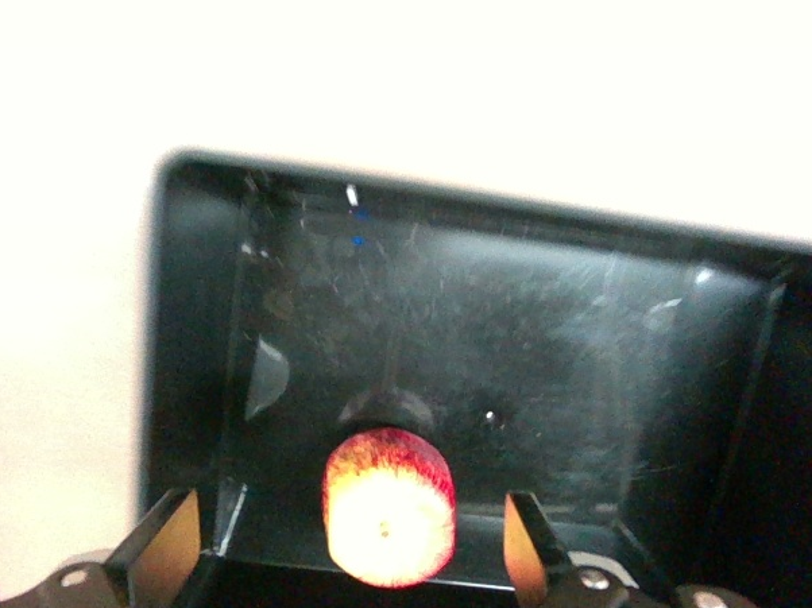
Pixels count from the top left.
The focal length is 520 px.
1. gripper axis vs the apple located at (387, 504): inside 1 centimetre?
A: Yes
B: No
B
